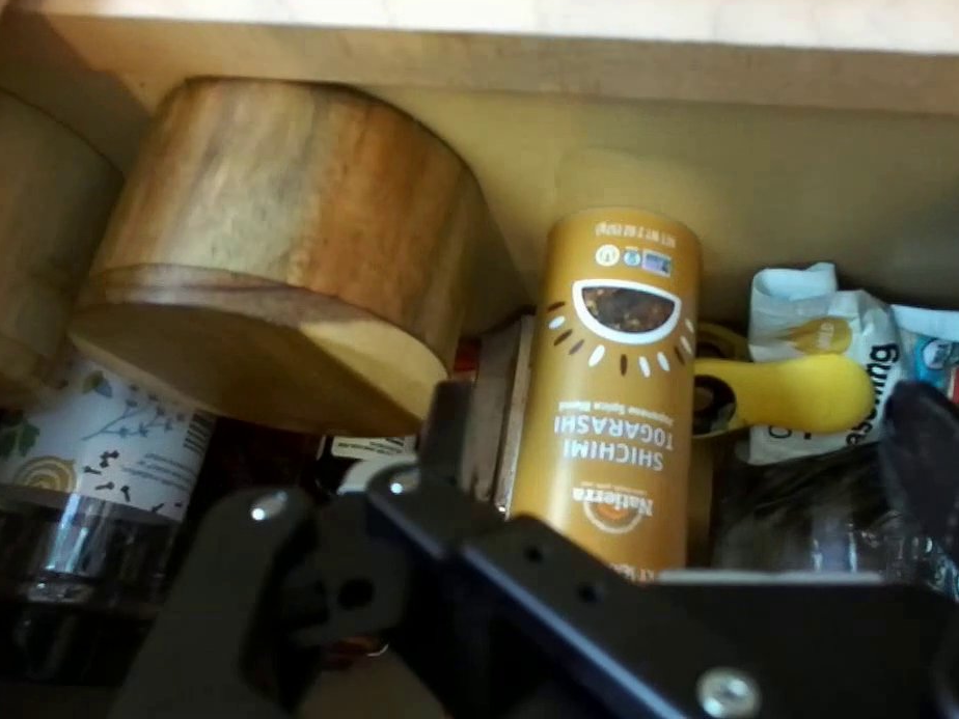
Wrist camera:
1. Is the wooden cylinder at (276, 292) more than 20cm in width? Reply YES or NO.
NO.
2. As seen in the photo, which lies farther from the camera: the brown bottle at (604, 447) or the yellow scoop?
The yellow scoop.
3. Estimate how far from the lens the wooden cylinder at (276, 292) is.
Roughly 16.4cm.
